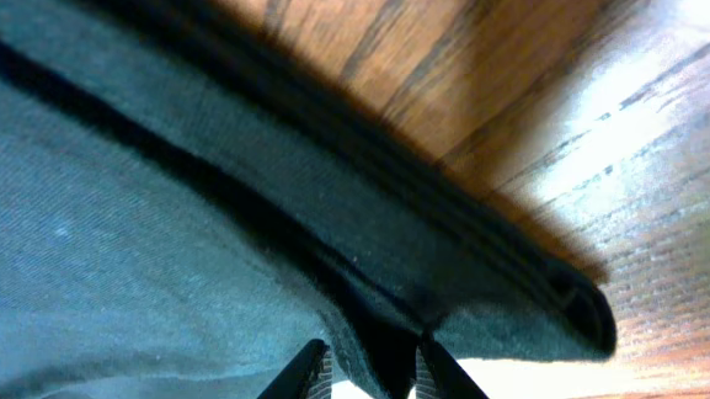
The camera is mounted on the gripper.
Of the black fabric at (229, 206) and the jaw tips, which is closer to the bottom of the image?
The jaw tips.

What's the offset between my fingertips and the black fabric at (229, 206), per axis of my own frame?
2.5 cm to the left, 4.3 cm up, 0.8 cm back.

